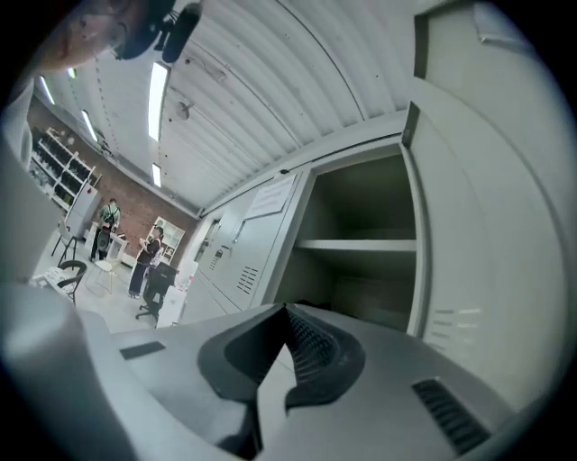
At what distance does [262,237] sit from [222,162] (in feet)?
7.140

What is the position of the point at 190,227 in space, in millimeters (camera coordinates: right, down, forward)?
(-3204, -208, 3902)

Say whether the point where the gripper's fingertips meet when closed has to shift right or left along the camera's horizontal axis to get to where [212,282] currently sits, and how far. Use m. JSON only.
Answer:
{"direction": "left", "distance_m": 0.270}

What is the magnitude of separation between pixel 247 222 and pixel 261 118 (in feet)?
4.456

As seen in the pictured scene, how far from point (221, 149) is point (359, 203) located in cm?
207.9

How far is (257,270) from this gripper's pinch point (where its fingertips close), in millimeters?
216

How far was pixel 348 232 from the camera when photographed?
1.742 feet

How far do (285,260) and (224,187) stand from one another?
2.809m

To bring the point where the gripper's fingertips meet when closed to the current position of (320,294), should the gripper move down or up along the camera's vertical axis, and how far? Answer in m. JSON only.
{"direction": "down", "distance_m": 0.130}

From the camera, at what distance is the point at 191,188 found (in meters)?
2.970

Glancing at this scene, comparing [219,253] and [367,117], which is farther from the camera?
[367,117]

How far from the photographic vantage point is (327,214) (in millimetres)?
427

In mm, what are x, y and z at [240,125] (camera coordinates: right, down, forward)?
(-558, -1247, 1281)

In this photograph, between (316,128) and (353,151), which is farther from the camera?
(316,128)

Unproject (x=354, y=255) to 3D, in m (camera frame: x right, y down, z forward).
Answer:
(0.139, 0.046, 0.270)

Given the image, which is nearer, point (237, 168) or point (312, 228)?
point (312, 228)

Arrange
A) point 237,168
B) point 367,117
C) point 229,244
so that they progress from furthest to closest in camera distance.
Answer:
1. point 237,168
2. point 367,117
3. point 229,244

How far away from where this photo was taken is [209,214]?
12.051ft

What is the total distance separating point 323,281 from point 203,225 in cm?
424.7

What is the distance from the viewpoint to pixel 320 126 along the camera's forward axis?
44.09 inches

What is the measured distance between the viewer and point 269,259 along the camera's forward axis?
0.302 metres

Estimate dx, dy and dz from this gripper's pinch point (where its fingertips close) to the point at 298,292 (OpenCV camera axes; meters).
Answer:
(0.032, 0.090, 0.210)

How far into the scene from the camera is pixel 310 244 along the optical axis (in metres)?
0.323

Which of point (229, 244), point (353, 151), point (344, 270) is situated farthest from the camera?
point (229, 244)

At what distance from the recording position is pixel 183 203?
3693 millimetres

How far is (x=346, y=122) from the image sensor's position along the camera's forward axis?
1.002 m

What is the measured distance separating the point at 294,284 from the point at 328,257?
109 mm
